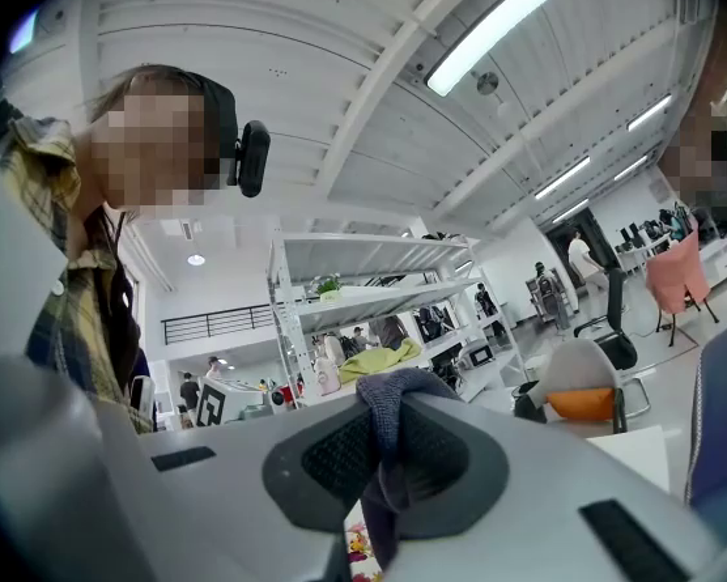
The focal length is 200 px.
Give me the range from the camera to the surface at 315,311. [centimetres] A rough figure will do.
93 cm.
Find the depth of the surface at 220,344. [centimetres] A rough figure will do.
565 cm.
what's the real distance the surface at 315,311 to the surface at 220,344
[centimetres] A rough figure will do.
665 cm.
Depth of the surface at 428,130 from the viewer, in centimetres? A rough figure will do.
162 cm.
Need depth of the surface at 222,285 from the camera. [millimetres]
5971 mm.
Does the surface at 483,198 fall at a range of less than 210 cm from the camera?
No.
